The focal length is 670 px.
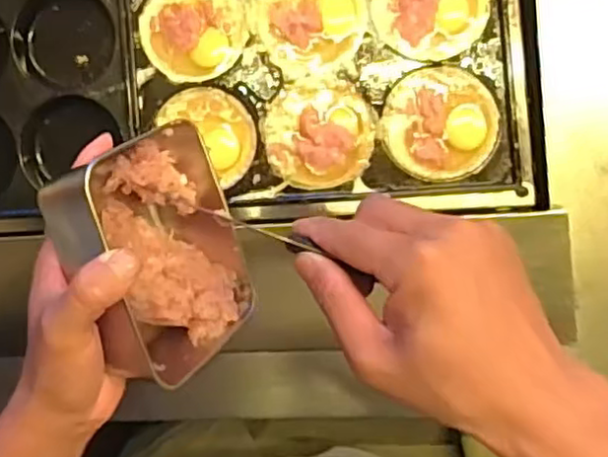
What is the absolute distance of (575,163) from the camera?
0.54 meters

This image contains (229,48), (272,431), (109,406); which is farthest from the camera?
(272,431)

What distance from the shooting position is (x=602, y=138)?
1.757 feet

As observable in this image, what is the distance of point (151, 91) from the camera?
0.49 metres

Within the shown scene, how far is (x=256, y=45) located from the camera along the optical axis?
0.49m

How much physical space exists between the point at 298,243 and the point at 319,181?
151 mm

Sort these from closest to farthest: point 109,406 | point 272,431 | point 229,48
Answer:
point 109,406
point 229,48
point 272,431

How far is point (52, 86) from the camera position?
0.49m

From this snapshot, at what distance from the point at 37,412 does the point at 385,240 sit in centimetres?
20.3

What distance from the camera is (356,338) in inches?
13.59

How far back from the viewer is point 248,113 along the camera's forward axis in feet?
1.65

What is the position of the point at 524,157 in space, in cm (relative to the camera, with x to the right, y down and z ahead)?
(15.8, -5.6, 53.1)

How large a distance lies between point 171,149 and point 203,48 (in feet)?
0.34

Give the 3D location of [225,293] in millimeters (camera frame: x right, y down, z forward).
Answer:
(-53, 40, 439)

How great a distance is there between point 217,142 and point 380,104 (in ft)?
0.41

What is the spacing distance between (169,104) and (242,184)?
8.3 centimetres

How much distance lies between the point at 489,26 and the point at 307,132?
0.492ft

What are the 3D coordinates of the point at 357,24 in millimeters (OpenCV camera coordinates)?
(38, -152, 492)

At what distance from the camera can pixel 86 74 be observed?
1.689 ft

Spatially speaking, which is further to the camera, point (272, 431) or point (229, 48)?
point (272, 431)

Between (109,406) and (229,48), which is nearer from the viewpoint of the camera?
(109,406)

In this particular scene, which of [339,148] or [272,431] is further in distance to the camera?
[272,431]

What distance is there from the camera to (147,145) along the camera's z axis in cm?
42.6
